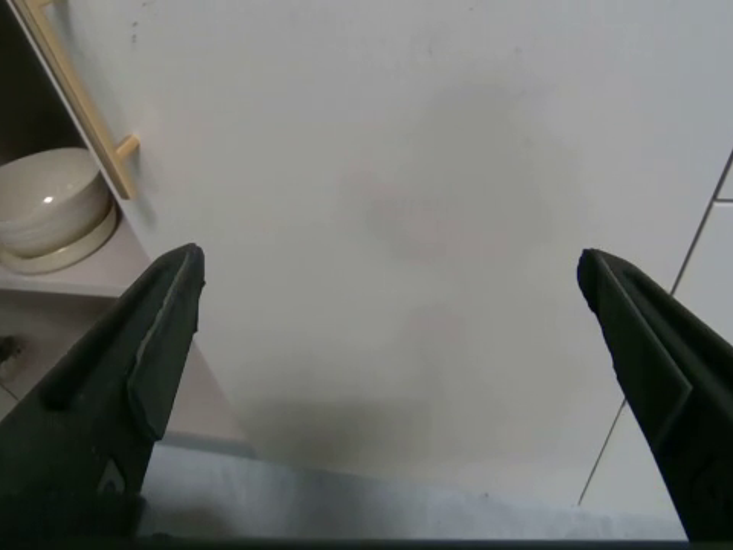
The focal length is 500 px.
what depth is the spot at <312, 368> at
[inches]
19.2 in
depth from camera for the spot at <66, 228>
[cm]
50.3 cm
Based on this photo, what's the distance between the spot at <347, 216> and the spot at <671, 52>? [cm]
20.0 cm
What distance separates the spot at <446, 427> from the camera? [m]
0.525 m
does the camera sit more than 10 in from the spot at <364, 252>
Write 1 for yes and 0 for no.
1
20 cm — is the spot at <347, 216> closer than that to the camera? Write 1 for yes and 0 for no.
0
